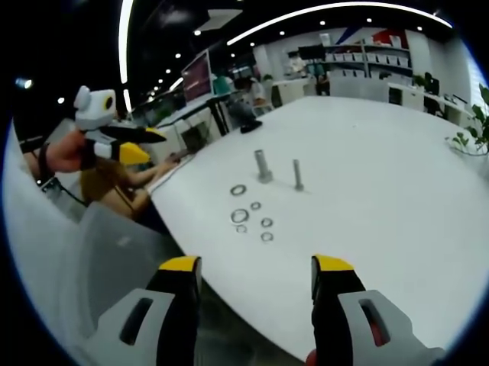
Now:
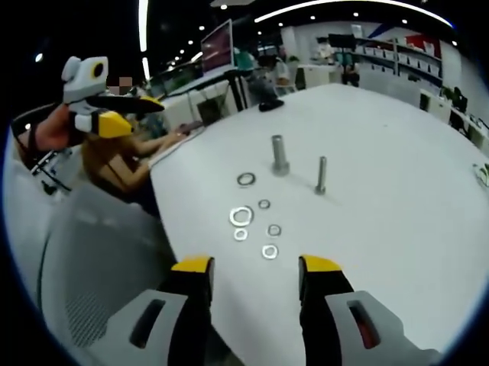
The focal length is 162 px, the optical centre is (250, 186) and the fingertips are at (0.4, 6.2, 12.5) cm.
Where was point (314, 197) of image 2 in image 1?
[295, 194]
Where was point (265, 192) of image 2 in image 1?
[255, 197]
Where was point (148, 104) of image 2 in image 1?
[152, 134]
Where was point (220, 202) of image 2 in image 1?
[219, 210]
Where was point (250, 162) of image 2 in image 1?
[239, 176]
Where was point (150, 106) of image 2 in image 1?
[152, 137]
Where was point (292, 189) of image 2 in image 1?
[276, 191]
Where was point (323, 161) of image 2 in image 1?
[296, 162]
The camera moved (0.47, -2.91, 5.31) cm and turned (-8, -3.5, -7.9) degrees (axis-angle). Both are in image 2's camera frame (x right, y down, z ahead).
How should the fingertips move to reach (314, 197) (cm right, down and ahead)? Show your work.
Match in image 1: (295, 194)
Lens distortion: small
Without the rotation = (295, 194) rotated by (8, 3.5, 7.9) degrees = (306, 178)
Shift in y = 178 - 197 = -19 px
Pixels from centre = 178 - 186 = -8 px
Depth = (focal length * move down - pixels from centre * move ahead) / shift = (162 * (-2.91) - (-8) * 5.31) / (-19) = (-471.42 - (-42.48)) / (-19) = -428.94 / (-19) = 22.6 cm
Right of the camera: about 9.4 cm
Down from the camera: about 1.6 cm
Offset = (right, down, depth) - fingertips = (9.4, 1.6, 22.6) - (0.4, 6.2, 12.5) = (9.0, -4.6, 10.1) cm
Between the fingers? no
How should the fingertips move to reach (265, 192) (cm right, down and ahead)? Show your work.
Match in image 1: (255, 197)
Lens distortion: small
Without the rotation = (255, 197) rotated by (8, 3.5, 7.9) degrees = (265, 176)
Shift in y = 176 - 192 = -16 px
Pixels from centre = 176 - 186 = -10 px
Depth = (focal length * move down - pixels from centre * move ahead) / shift = (162 * (-2.91) - (-10) * 5.31) / (-16) = (-471.42 - (-53.1)) / (-16) = -418.32 / (-16) = 26.1 cm
Right of the camera = (x - centre x) * depth / focal length = (265 - 250) * 26.1 / 162 = 2.4 cm
Down from the camera = (y - centre y) * depth / focal length = (192 - 186) * 26.1 / 162 = 1.0 cm
Offset = (right, down, depth) - fingertips = (2.4, 1.0, 26.1) - (0.4, 6.2, 12.5) = (2.0, -5.2, 13.6) cm
Between the fingers? no
